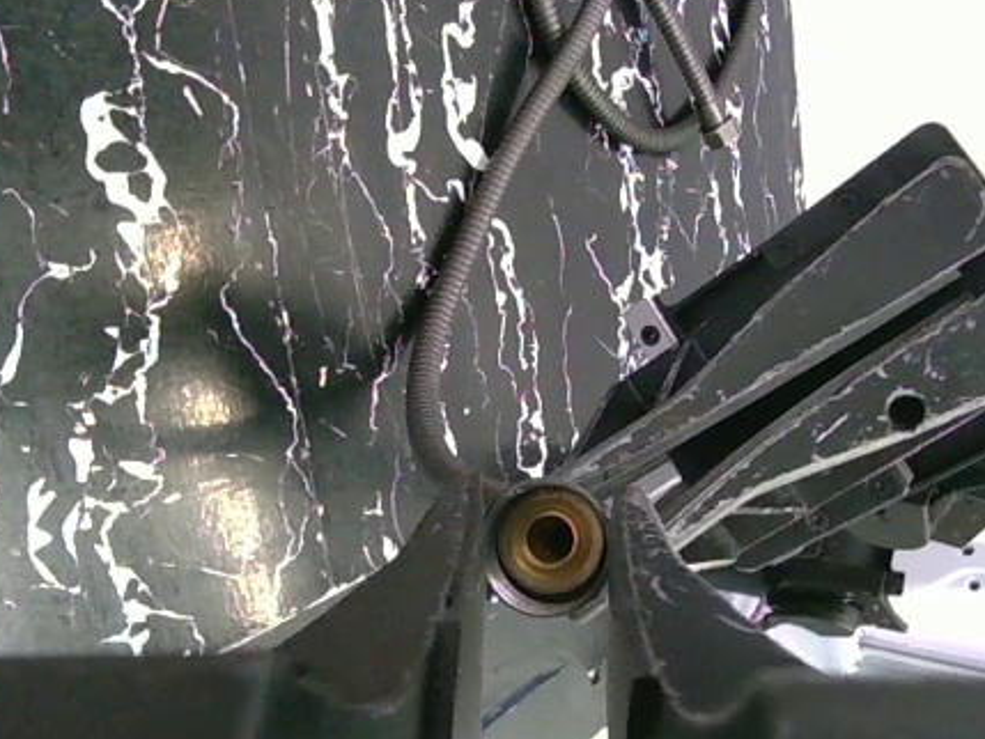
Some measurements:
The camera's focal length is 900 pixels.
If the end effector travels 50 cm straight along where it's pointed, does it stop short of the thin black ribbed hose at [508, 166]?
nope
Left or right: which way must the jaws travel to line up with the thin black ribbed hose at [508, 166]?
left
